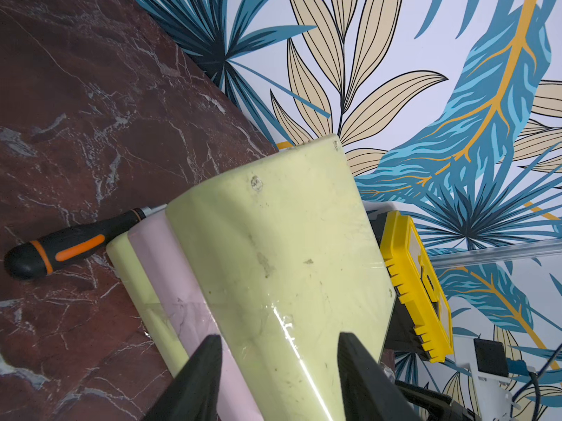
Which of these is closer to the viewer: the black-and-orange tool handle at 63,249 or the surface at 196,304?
In the depth comparison of the black-and-orange tool handle at 63,249 and the surface at 196,304, the closer one is the surface at 196,304.
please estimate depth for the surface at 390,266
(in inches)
The surface at 390,266 has a depth from the camera of 21.0 inches.
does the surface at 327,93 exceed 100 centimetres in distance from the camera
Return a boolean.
False
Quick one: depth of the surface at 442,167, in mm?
The camera is separated from the surface at 442,167 by 550 millimetres.
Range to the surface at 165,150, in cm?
From the lens, the surface at 165,150 is about 35.7 centimetres away.
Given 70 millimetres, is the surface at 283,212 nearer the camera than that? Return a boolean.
False
